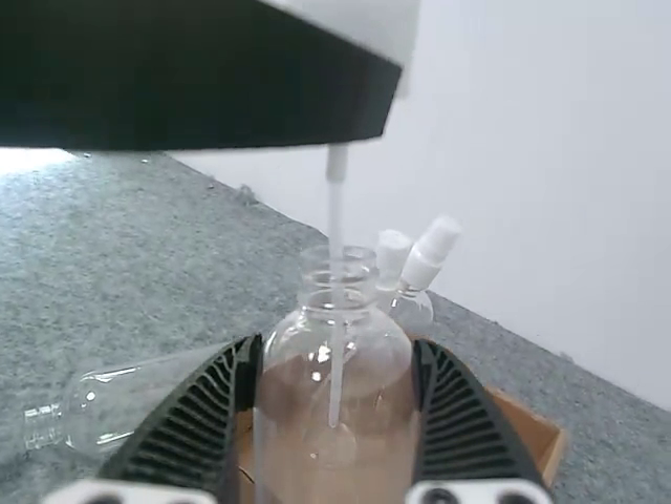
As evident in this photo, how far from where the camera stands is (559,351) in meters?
0.462

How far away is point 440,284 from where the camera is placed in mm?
508

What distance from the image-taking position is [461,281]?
0.495 meters

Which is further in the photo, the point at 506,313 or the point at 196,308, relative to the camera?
the point at 506,313

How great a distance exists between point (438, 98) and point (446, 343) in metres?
0.235

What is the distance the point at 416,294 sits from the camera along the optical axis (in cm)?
27.7

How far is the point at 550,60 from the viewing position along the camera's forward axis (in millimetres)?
404

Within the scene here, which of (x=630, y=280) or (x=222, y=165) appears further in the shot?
(x=222, y=165)

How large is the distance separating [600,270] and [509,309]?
3.60 inches

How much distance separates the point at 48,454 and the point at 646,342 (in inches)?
17.96

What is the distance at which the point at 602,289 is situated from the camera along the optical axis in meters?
0.429

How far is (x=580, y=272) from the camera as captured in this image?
1.427 feet

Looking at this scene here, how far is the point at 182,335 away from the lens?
0.344m

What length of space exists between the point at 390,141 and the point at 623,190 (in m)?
0.220

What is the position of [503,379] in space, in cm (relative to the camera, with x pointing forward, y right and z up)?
(40.2, 13.5, -10.7)

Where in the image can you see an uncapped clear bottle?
[106,404]

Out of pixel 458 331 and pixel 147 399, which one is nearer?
pixel 147 399

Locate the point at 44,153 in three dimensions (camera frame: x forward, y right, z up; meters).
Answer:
(0.568, -0.360, 0.119)
